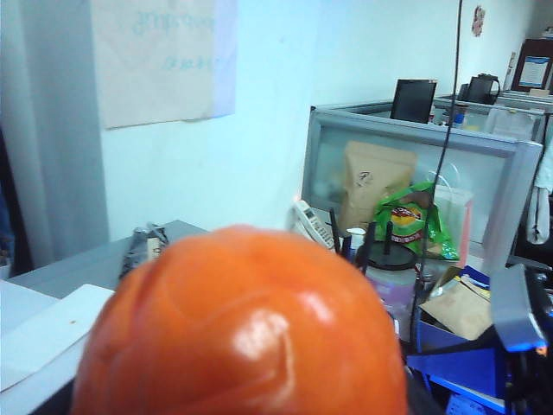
In the real scene, point [504, 388] and point [249, 102] are separated by 26.4 inches, point to point.
Point [504, 388] and point [249, 102] differ in depth, and the closer of them is point [504, 388].
Between point [422, 144] and point [349, 22], the one that lies farther from the camera is point [349, 22].
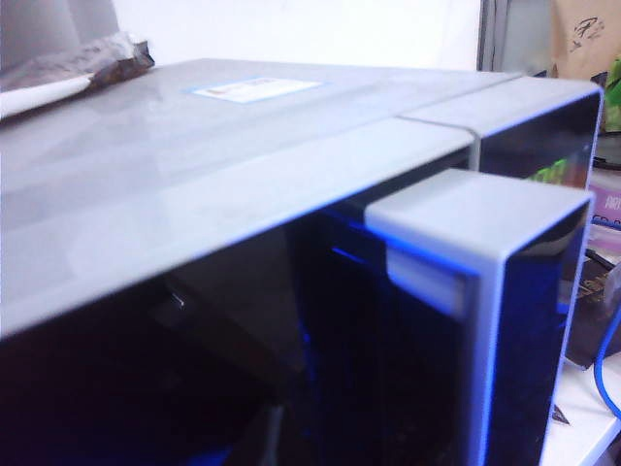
In the real scene, point [286, 413] and point [538, 100] are separated by 4.2 inches, point to point.
Point [504, 115] and point [463, 91] differ in depth, and the closer of them is point [504, 115].
Between point [538, 100] and point [516, 27], the one that lies farther from the camera is point [516, 27].
